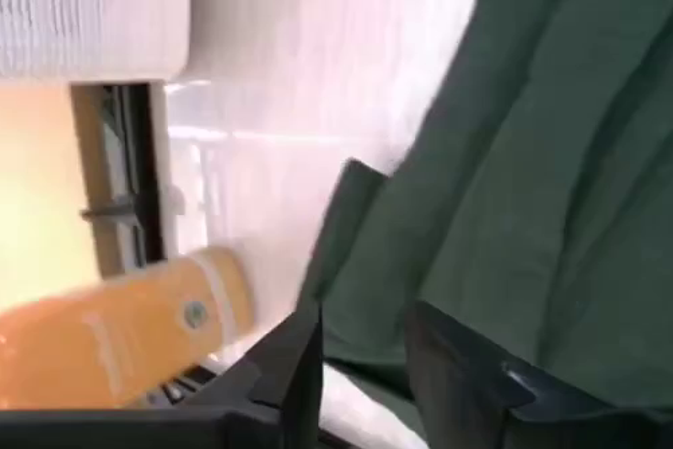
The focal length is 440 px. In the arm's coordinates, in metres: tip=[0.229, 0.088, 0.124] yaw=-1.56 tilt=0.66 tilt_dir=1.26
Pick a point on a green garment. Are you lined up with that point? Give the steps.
Green garment: at (552, 221)
Going straight down, the gripper lands at: (499, 252)
Offset right in the image ≈ 0.023 m
Offset up in the image ≈ 0.017 m
Image right, in the arm's axes = (cos(yaw), sin(yaw)) = (cos(-1.56), sin(-1.56)) = (0.011, -1.000)
Image up, in the arm's axes = (-sin(yaw), cos(yaw)) = (1.000, 0.011)
Move = offset right · image right + offset up · image up = 0.023 · (0.011, -1.000) + 0.017 · (1.000, 0.011) = (0.017, -0.023) m
Target = tip + move = (0.229, 0.088) + (0.017, -0.023) = (0.246, 0.065) m
Length of the move = √(0.017² + (-0.023)²) = 0.029 m
Lined up (within 0.02 m)? 0.029 ≥ 0.02, so no
